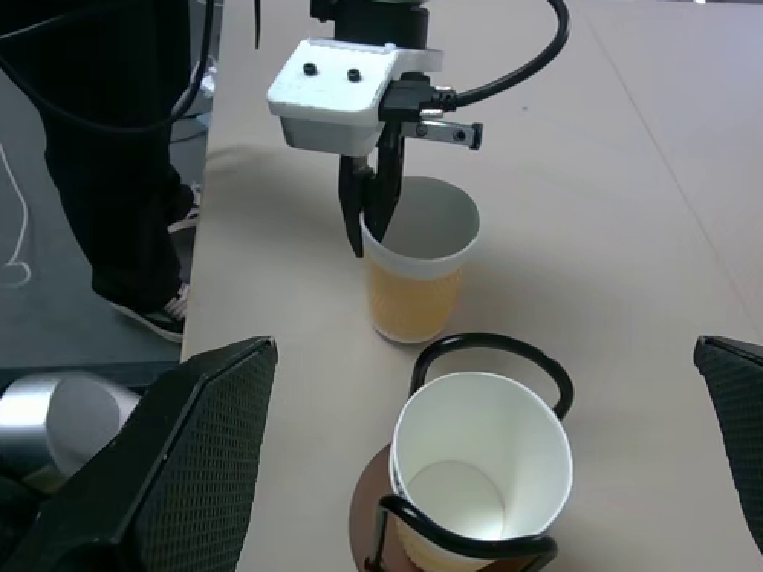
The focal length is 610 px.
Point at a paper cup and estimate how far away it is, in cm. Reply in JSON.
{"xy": [418, 262], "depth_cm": 32.1}
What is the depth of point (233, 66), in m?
0.55
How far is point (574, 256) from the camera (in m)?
0.45
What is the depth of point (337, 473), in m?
0.34
